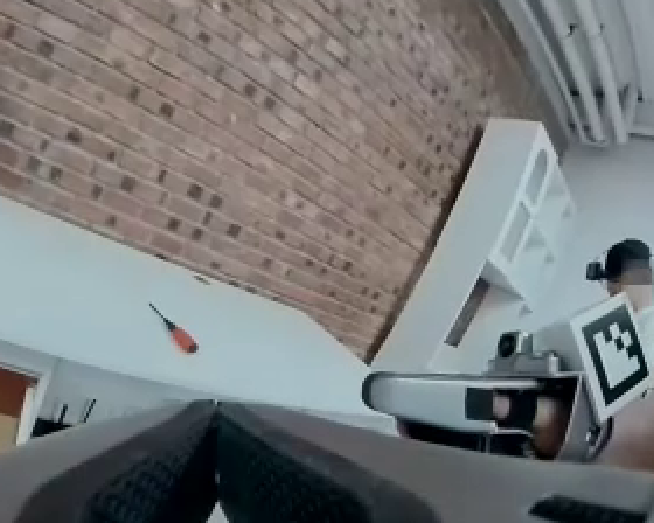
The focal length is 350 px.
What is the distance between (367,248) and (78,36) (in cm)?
130.3

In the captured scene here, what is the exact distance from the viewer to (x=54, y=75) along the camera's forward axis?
0.635m

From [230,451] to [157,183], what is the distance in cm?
97.3

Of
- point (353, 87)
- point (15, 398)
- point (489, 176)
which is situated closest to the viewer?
point (15, 398)

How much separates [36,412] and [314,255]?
1.083m

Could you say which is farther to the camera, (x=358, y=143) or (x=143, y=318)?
(x=358, y=143)

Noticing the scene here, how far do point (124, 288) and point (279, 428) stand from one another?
68.1cm

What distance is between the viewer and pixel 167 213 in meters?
0.958

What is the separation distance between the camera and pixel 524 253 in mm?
1824

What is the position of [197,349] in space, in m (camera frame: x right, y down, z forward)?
(-0.215, 0.155, 0.569)

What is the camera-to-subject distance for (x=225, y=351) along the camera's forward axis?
0.653 meters

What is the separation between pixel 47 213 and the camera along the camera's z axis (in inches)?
29.06

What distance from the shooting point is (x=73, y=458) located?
2.12 inches

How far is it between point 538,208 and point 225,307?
160.9cm

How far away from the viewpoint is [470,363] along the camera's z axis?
6.918ft

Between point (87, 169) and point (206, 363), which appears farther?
point (87, 169)

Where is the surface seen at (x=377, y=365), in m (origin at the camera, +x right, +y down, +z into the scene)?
(0.250, 0.496, 1.732)

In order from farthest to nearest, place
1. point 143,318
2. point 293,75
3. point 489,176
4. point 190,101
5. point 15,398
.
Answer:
point 489,176, point 293,75, point 190,101, point 143,318, point 15,398

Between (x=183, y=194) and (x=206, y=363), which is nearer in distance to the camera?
(x=206, y=363)

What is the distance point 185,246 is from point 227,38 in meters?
0.655

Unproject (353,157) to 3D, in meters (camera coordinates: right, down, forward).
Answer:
(0.111, -0.389, 1.329)

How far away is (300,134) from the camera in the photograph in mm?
1153

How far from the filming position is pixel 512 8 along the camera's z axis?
5.558 feet
